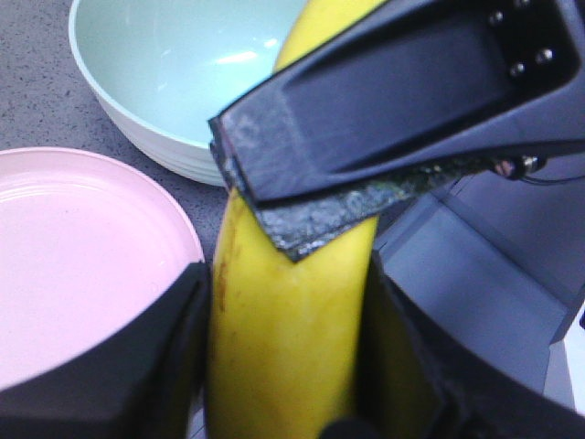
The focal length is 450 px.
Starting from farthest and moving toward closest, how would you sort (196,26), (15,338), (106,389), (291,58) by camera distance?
(196,26) → (15,338) → (291,58) → (106,389)

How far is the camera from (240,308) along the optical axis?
0.106 meters

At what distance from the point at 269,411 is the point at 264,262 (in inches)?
1.38

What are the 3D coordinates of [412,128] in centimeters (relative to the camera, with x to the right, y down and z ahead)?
(2.5, -1.5, 9.5)

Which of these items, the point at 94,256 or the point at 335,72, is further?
the point at 94,256

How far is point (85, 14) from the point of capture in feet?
0.880

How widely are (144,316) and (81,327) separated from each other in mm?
196

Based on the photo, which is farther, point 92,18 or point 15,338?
point 92,18

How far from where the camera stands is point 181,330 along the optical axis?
9.1 centimetres

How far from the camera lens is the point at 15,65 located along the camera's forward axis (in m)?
0.355

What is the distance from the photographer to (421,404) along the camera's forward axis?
0.077 metres

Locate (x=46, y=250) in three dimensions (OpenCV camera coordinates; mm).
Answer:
(-153, 31, 279)

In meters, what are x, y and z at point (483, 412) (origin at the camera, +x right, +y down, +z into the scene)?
(0.026, 0.030, 0.063)

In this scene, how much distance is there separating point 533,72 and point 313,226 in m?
0.057

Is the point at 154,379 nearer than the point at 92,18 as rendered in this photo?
Yes

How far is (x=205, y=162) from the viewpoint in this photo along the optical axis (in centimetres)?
24.1

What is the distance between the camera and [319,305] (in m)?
0.105

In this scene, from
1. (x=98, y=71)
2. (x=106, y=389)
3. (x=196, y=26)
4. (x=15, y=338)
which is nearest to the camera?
(x=106, y=389)

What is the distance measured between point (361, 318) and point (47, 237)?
0.239 meters

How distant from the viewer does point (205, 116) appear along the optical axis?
0.347 m

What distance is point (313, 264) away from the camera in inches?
4.11

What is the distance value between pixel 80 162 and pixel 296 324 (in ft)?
0.803

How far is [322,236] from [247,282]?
2.1 cm
